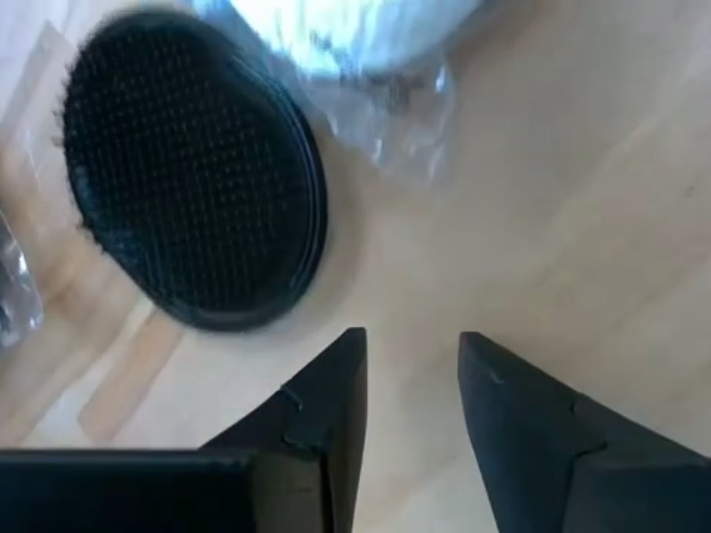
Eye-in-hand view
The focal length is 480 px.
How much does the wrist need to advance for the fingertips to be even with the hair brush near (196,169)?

About 3.3 centimetres along the axis.

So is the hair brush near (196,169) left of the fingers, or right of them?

From what I can see, left.

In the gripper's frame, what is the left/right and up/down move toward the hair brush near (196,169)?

Move 5.6 centimetres to the left and 3.7 centimetres up.

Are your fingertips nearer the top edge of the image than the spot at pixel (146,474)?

Yes.

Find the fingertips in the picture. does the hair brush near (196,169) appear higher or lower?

In the picture, the hair brush near (196,169) appears higher than the fingertips.

